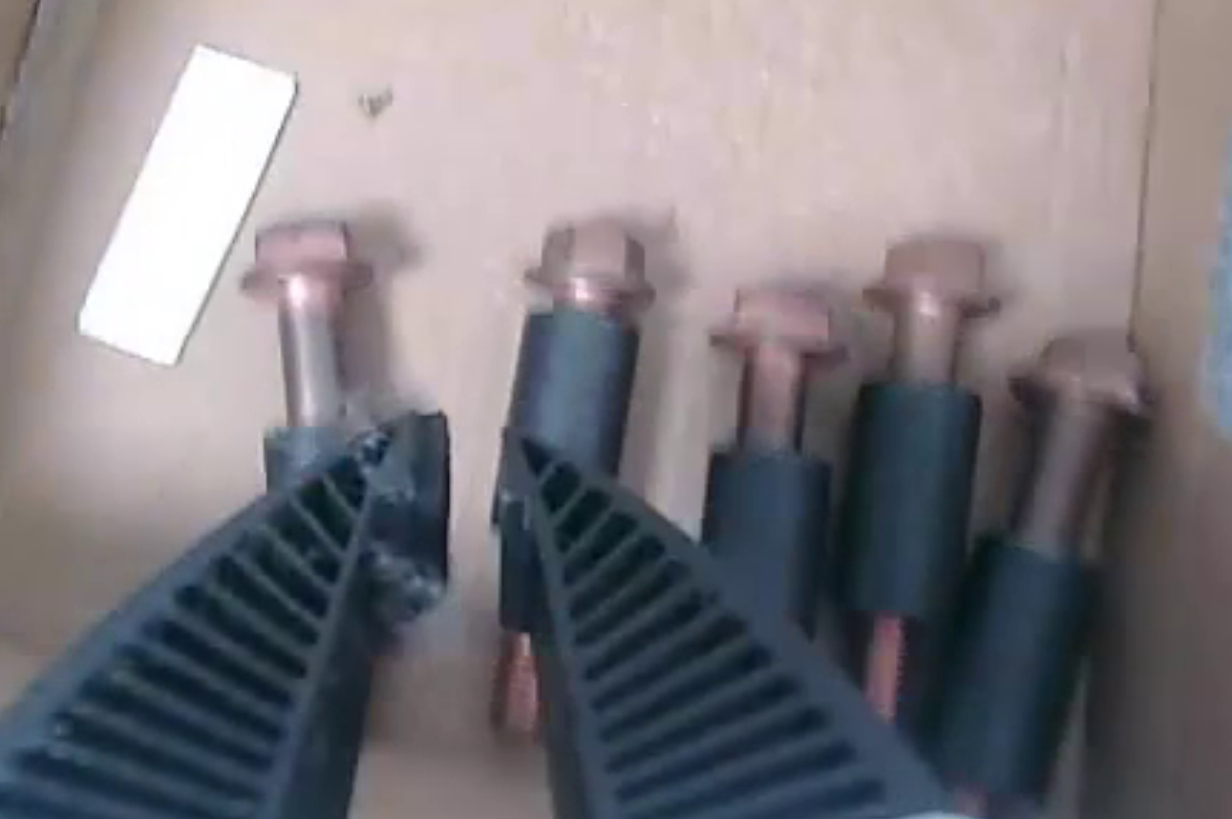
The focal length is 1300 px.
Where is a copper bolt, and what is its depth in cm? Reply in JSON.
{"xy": [310, 270], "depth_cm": 19.7}
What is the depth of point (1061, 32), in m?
0.214
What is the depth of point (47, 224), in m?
0.206
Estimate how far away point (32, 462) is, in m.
0.198
